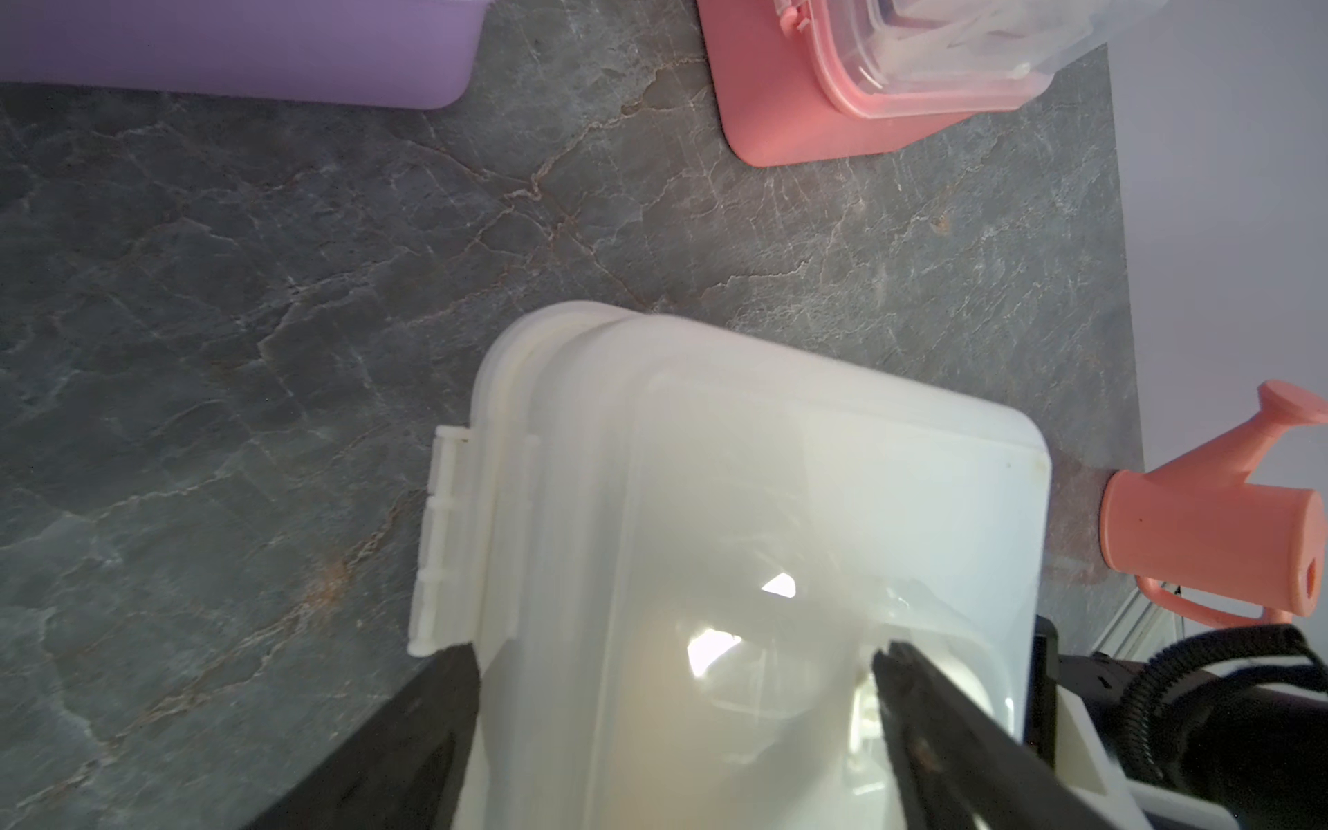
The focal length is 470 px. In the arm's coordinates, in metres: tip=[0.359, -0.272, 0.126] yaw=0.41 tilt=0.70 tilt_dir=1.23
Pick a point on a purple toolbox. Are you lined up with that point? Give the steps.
Purple toolbox: pixel (384, 53)
Going straight down, the gripper lands at: (670, 673)
Offset right in the image: about -0.053 m
Offset up in the image: about 0.143 m
Image right, in the arm's axes = (cos(yaw), sin(yaw)) = (cos(0.41), sin(0.41)) = (0.917, 0.399)
Image up, in the arm's axes = (-sin(yaw), cos(yaw)) = (-0.399, 0.917)
Move = offset right * image right + offset up * image up = -0.053 * (0.917, 0.399) + 0.143 * (-0.399, 0.917) = (-0.106, 0.110) m
New position = tip + move = (0.359, -0.272) + (-0.106, 0.110) = (0.253, -0.162) m
Length of the move = sqrt((-0.106)^2 + 0.110^2) = 0.153 m
Lined up (within 0.02 m)? 0.153 >= 0.02, so no
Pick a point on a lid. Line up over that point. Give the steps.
Lid: pixel (901, 56)
Going straight down, the gripper lands at: (670, 673)
Offset right in the image: about 0.107 m
Offset up in the image: about 0.171 m
Image right, in the arm's axes = (cos(yaw), sin(yaw)) = (cos(0.41), sin(0.41)) = (0.917, 0.399)
Image up, in the arm's axes = (-sin(yaw), cos(yaw)) = (-0.399, 0.917)
Move = offset right * image right + offset up * image up = 0.107 * (0.917, 0.399) + 0.171 * (-0.399, 0.917) = (0.030, 0.200) m
New position = tip + move = (0.359, -0.272) + (0.030, 0.200) = (0.389, -0.072) m
Length of the move = sqrt(0.030^2 + 0.200^2) = 0.202 m
Lined up already (within 0.02 m)? 0.202 >= 0.02, so no
